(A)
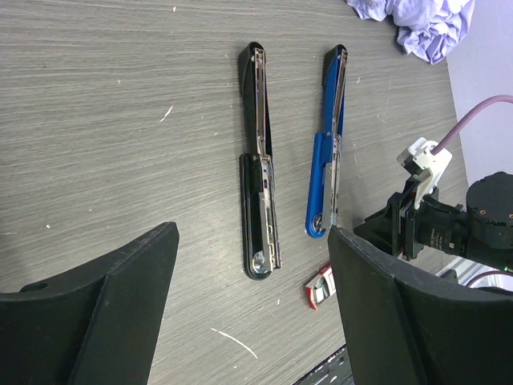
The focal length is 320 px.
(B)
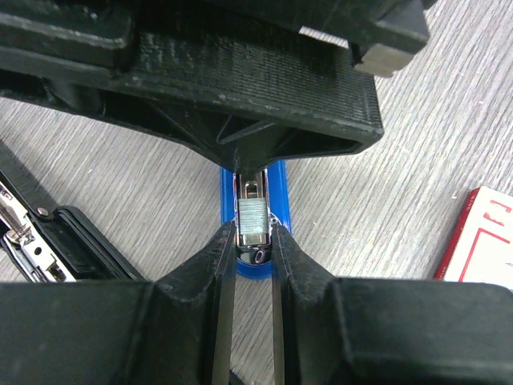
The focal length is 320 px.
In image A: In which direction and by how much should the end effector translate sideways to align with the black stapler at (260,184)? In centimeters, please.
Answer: 0.7 cm right.
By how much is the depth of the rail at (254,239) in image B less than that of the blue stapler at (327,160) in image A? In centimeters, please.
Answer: 30.8 cm.
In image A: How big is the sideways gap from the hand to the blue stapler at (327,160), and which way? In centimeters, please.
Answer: 10.1 cm right.
